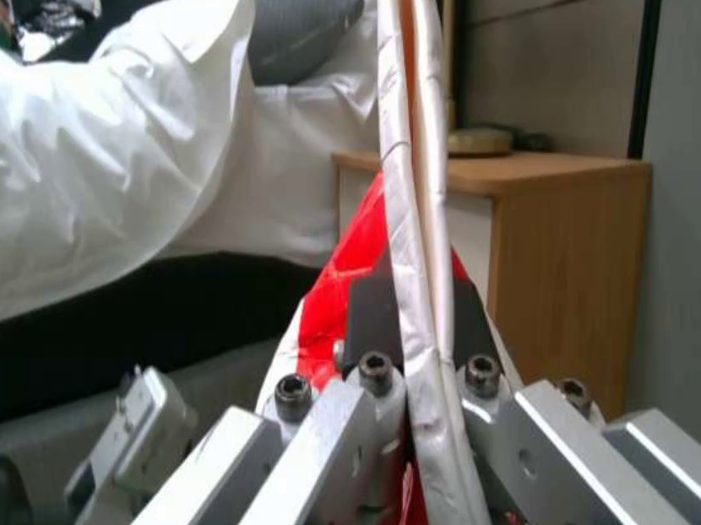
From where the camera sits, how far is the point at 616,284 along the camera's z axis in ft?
1.654

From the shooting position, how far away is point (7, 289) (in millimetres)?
488

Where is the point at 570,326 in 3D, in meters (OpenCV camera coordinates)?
(0.257, 0.056, 0.470)

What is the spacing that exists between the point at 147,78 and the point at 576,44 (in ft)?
1.903

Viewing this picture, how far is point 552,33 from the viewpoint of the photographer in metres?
0.607

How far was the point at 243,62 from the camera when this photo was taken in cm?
51.0

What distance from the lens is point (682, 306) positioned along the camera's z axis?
50.1cm

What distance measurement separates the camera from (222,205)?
2.026 feet

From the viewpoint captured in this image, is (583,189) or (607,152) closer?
(583,189)

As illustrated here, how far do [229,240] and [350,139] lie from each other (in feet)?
0.761

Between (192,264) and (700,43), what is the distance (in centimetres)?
68.6

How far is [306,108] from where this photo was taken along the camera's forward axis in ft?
2.152

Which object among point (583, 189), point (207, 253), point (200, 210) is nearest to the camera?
point (583, 189)

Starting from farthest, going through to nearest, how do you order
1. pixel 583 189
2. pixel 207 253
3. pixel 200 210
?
1. pixel 207 253
2. pixel 200 210
3. pixel 583 189

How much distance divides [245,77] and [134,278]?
26.7cm

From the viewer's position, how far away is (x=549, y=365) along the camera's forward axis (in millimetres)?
462

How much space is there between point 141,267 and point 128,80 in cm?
19.5

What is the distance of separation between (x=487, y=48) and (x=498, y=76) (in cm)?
4.6

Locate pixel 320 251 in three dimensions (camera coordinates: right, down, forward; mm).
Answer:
(-50, -15, 701)

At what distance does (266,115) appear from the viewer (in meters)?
0.638

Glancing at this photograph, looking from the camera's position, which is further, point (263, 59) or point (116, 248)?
point (263, 59)

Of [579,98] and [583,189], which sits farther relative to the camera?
[579,98]

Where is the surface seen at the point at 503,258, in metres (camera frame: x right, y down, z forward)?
(0.151, -0.003, 0.399)
